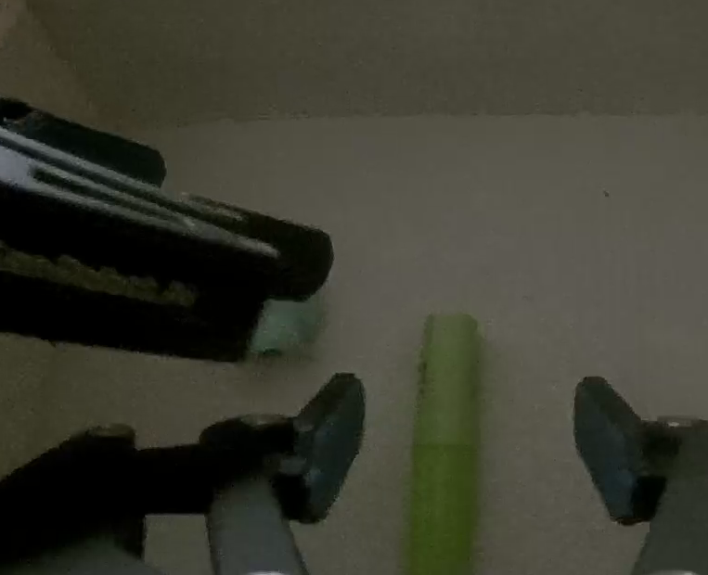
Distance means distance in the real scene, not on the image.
How far would I have to move to get from pixel (705, 324) to pixel (535, 146) in a straight line? Answer: around 8.9 cm
Find the depth of pixel (535, 146). Answer: around 24.1 cm
What's the distance from my viewpoint to pixel (338, 559)? Answer: around 20.2 cm
In terms of depth, which comes first from the camera: pixel (494, 82) or pixel (705, 324)? Answer: pixel (705, 324)
Let me know the depth of pixel (611, 425). Answer: around 9.6 cm
Estimate the distance from the camera to pixel (699, 311). Answer: around 20.3 cm
